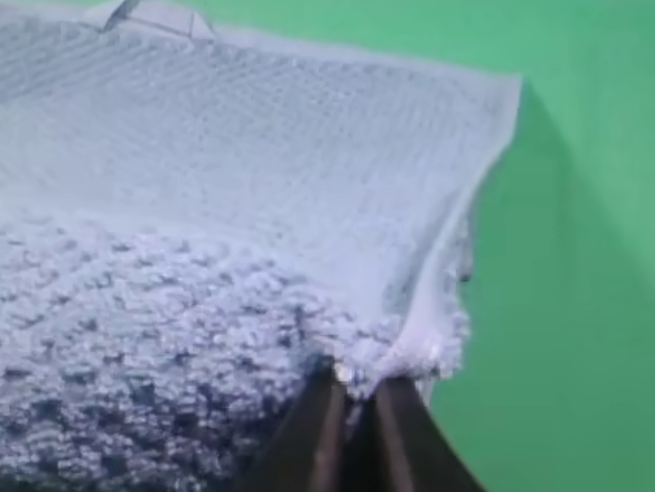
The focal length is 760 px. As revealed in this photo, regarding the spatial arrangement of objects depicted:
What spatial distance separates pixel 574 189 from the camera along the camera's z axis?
379 millimetres

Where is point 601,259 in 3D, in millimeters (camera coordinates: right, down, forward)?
(132, 6, 367)

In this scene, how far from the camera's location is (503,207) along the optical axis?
0.378 meters

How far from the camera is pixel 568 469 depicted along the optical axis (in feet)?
1.104

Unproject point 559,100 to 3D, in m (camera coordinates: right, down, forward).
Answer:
(0.122, -0.076, 0.396)

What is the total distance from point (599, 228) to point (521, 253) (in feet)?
0.134

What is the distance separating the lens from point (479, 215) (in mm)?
377

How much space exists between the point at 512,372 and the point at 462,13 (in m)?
0.198

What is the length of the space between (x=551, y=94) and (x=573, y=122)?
0.064ft

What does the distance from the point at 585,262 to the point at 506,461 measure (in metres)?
0.102

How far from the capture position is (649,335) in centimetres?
35.3

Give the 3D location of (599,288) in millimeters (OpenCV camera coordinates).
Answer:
(129, 20, 362)

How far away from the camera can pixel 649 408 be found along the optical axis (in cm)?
34.3

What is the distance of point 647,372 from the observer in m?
0.348

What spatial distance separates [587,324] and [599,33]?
0.163m

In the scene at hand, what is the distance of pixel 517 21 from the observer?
41.4 cm

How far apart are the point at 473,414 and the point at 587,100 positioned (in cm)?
17.5

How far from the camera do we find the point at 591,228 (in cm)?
37.2
